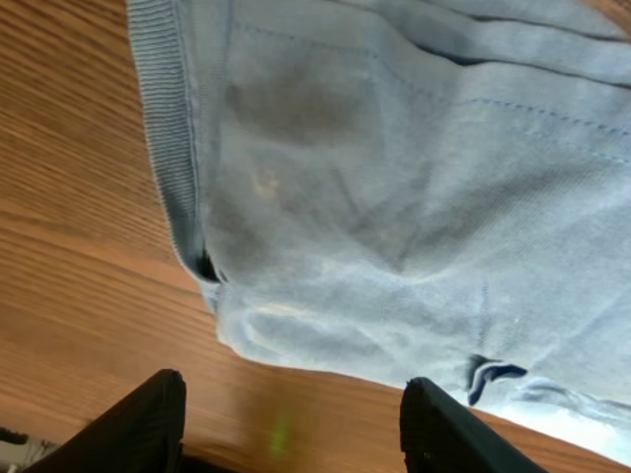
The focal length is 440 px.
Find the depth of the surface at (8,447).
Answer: About 209.3 cm.
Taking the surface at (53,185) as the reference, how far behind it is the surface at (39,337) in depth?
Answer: About 7.5 cm.
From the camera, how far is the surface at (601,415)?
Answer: About 22.3 cm.
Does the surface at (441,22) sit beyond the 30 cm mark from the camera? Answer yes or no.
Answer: No.
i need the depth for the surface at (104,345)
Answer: About 24.9 cm.
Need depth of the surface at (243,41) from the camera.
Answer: About 13.3 cm.
